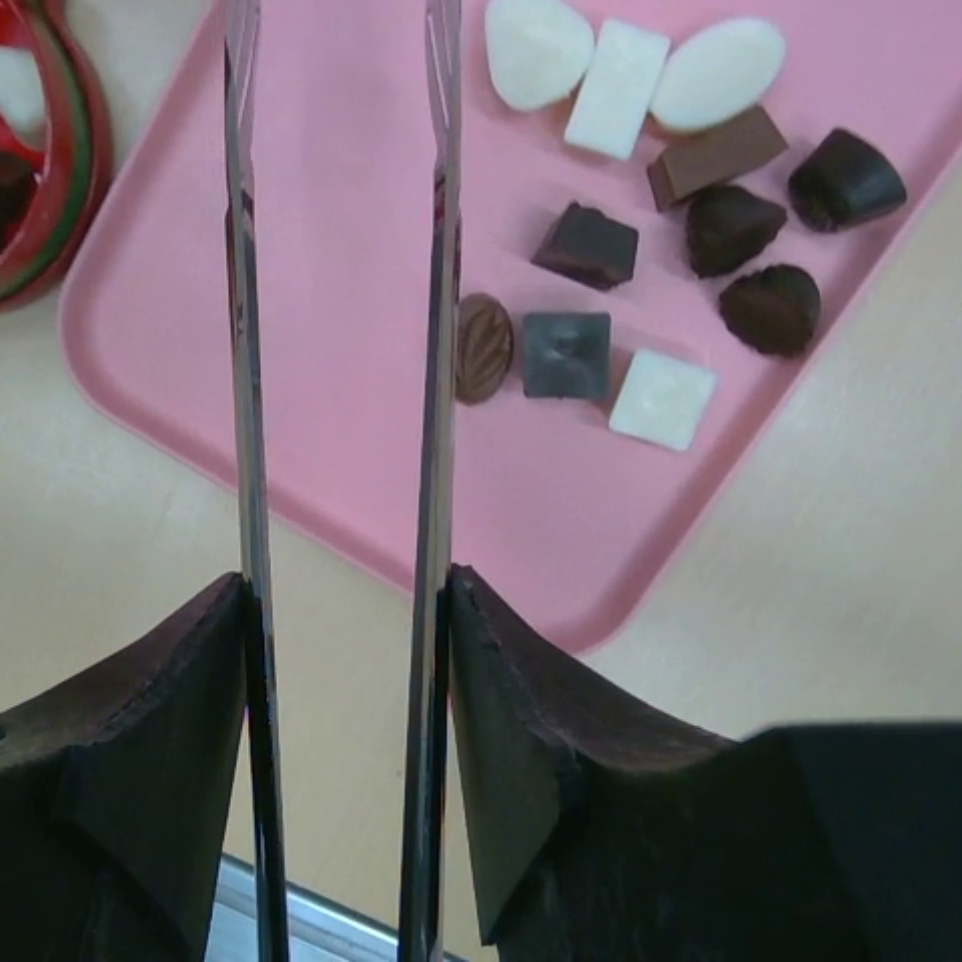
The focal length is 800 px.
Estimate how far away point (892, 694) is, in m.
0.28
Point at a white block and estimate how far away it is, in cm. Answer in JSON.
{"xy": [620, 85], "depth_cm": 23.0}
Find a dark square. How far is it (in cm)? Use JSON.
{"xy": [566, 345], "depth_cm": 24.3}
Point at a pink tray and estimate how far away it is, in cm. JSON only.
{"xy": [576, 512], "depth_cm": 27.0}
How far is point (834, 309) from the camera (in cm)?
24.9
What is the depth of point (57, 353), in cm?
27.2
